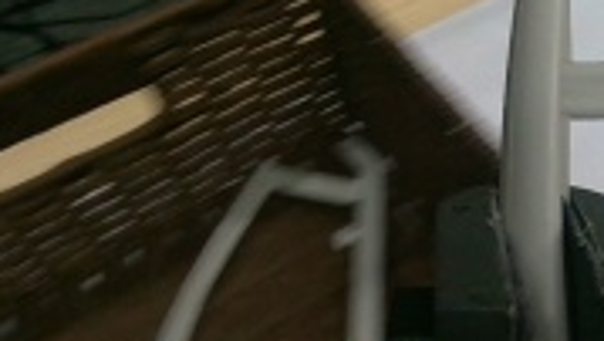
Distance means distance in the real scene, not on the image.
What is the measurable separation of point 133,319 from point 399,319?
295 mm

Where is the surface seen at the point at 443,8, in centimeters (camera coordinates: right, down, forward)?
(9.7, -11.1, 49.9)

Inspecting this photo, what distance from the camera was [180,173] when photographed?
36.3 centimetres

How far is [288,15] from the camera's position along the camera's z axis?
33.4 centimetres

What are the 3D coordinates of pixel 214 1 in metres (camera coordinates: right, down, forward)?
(-0.033, -0.068, 0.315)

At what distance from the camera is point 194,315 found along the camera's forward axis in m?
0.349

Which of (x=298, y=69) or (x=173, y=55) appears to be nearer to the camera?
(x=173, y=55)

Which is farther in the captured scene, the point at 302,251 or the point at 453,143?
the point at 302,251

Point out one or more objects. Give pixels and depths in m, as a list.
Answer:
- basket [5, 238]: 0.343 m

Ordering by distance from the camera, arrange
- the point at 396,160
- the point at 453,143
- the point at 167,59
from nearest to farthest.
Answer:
the point at 453,143 < the point at 167,59 < the point at 396,160

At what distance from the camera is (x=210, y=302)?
358 mm

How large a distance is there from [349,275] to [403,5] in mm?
233

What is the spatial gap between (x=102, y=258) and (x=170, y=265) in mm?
31

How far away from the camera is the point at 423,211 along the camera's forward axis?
0.350 metres

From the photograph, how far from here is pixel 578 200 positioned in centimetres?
9.7

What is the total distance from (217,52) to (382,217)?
0.106m

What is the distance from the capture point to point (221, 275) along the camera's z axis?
365 millimetres

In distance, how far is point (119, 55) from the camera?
1.021 ft
